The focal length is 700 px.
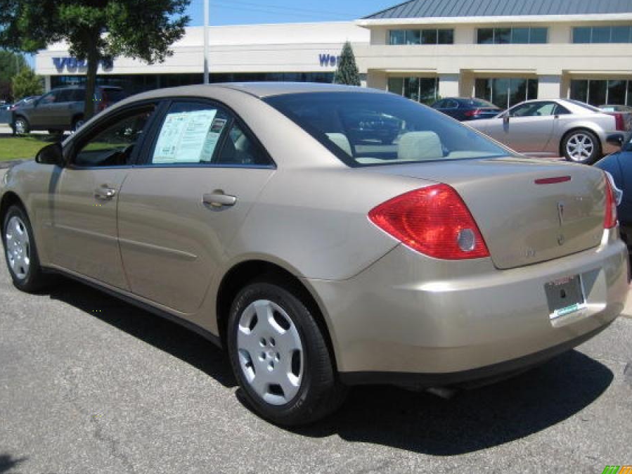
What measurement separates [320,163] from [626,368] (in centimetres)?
230

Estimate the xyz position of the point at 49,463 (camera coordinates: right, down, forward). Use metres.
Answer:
(-1.15, 0.98, 3.03)

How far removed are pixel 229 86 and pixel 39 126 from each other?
78.3 ft

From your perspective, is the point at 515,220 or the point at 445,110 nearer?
the point at 515,220

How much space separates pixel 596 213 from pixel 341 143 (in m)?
1.30

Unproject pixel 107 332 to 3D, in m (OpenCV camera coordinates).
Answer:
(-1.41, 0.65, 4.75)

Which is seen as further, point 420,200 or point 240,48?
point 240,48

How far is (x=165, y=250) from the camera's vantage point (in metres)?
3.87

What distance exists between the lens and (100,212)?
14.5 feet

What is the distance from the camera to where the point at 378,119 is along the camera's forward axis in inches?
153

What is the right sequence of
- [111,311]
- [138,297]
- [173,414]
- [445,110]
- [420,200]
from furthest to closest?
[445,110] > [111,311] > [138,297] > [173,414] > [420,200]

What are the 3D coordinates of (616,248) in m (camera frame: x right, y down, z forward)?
(1.51, 0.06, 3.53)

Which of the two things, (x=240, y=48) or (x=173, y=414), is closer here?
(x=173, y=414)

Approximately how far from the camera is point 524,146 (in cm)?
1510

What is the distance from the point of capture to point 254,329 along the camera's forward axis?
11.1 feet

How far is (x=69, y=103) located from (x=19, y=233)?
821 inches

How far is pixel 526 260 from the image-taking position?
3.02 metres

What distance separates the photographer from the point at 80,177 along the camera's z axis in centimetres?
471

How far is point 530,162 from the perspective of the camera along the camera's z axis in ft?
11.6

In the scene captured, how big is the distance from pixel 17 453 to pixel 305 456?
128 cm

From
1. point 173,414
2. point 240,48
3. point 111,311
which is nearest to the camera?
point 173,414

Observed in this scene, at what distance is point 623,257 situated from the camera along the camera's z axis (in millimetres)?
3539

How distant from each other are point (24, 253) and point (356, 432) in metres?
3.45
